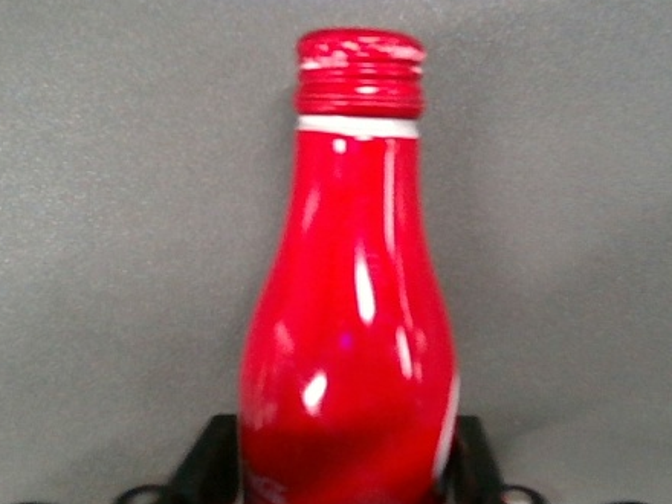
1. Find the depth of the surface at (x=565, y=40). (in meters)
Roughly 0.149 m.
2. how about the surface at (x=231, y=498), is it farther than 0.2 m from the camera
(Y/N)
N.
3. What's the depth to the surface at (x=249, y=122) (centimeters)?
Close to 15.4 cm.
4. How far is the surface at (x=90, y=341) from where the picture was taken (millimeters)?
It's about 165 mm away.
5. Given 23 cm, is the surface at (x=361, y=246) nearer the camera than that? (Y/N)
Y.
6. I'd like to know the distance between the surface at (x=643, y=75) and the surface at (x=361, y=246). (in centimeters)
About 9.4 cm, straight-line.
